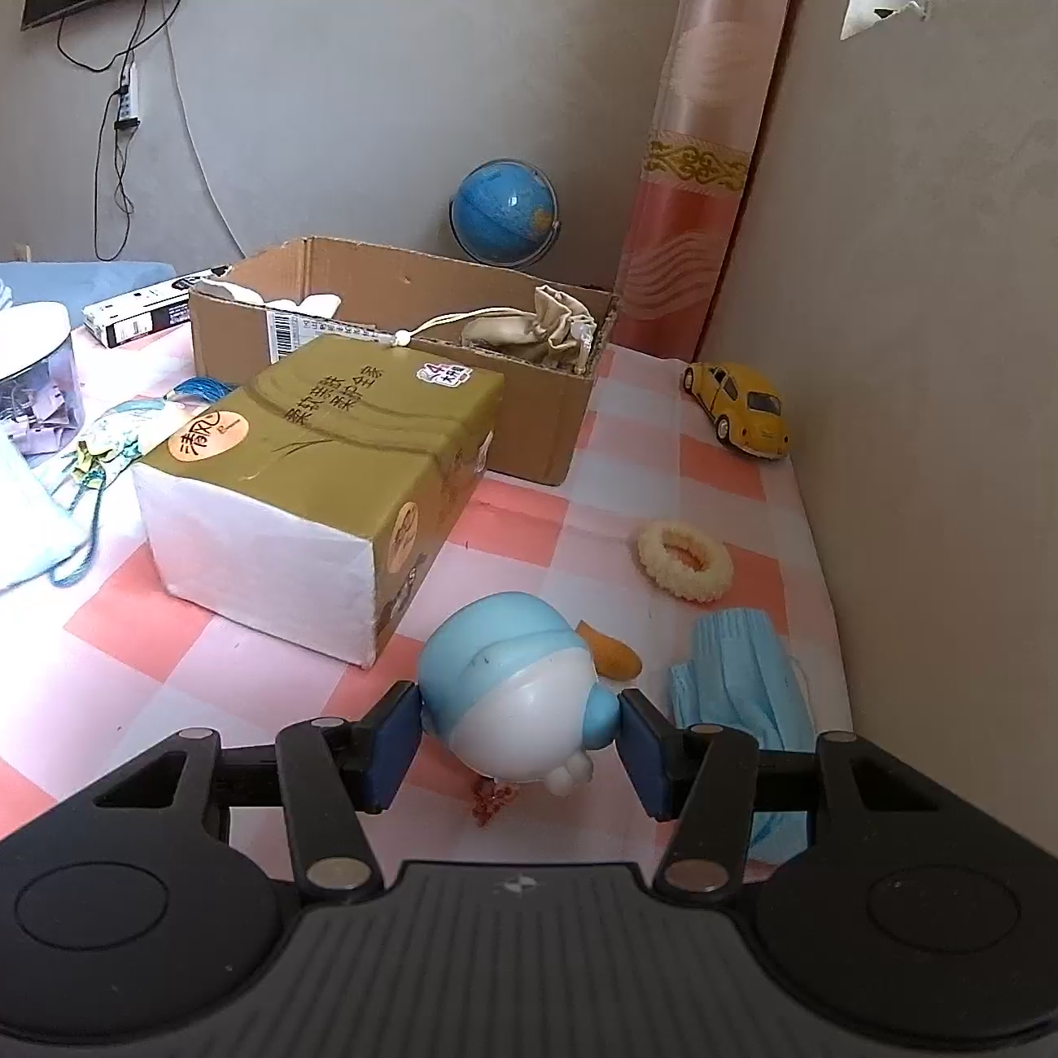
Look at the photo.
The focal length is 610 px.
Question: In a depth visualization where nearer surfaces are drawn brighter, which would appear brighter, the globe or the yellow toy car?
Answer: the yellow toy car

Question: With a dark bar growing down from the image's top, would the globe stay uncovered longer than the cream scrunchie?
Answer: no

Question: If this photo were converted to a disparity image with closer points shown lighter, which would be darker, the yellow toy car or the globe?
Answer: the globe

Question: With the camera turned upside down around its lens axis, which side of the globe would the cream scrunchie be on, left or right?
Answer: left

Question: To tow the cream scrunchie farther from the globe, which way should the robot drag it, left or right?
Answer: right

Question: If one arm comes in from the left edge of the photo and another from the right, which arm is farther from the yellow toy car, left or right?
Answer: left

